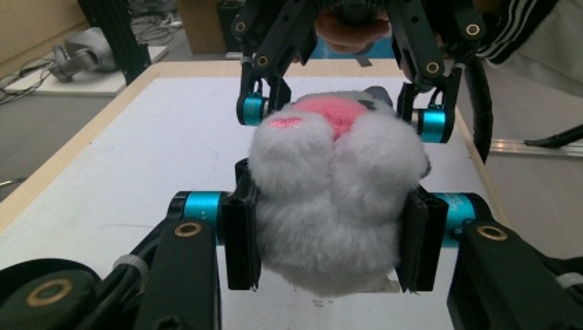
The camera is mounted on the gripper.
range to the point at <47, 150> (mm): 1486
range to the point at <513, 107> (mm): 1591
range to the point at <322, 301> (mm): 239
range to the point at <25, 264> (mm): 252
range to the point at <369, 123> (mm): 75
